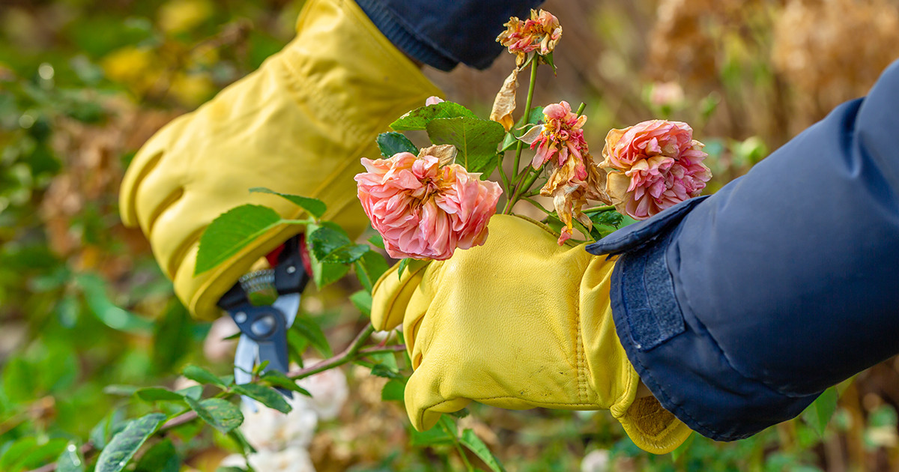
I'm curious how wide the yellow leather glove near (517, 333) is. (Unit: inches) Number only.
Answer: 3.8
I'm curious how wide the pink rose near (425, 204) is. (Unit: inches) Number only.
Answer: 2.6
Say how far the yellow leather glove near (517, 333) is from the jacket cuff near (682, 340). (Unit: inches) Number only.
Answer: 3.4
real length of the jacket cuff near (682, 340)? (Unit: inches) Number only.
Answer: 4.8
